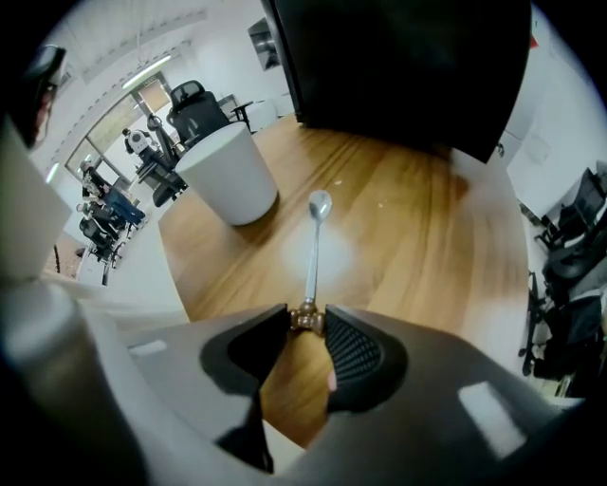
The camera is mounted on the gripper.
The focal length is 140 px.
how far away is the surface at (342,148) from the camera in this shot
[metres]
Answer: ~0.204 m
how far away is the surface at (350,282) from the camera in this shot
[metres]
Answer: ~0.109 m
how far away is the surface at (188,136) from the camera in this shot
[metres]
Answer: ~0.895 m
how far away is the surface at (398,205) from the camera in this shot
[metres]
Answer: ~0.133 m
